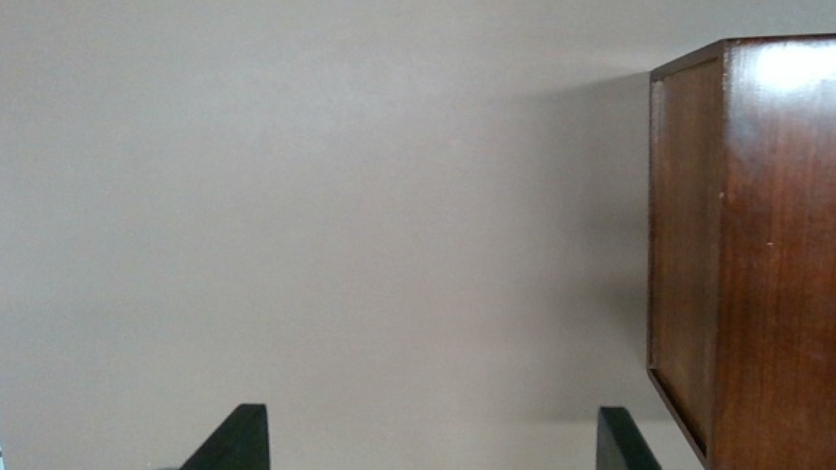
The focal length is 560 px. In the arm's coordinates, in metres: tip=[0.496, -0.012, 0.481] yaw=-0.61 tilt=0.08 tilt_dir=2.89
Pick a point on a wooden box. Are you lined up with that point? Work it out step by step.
Wooden box: at (788, 139)
Going straight down, the gripper lands at: (489, 230)
Error right in the image ≈ 0.227 m
Error up in the image ≈ 0.092 m
Image right, in the arm's axes = (cos(yaw), sin(yaw)) = (cos(-0.61), sin(-0.61)) = (0.820, -0.573)
Image up, in the arm's axes = (-sin(yaw), cos(yaw)) = (0.573, 0.820)
Move = error right × image right + error up × image up = 0.227 × (0.820, -0.573) + 0.092 × (0.573, 0.820) = (0.239, -0.055) m
New position = tip + move = (0.496, -0.012) + (0.239, -0.055) = (0.735, -0.067) m
Length of the move = √(0.239² + (-0.055)²) = 0.245 m
Lined up (within 0.02 m)? 0.245 ≥ 0.02, so no
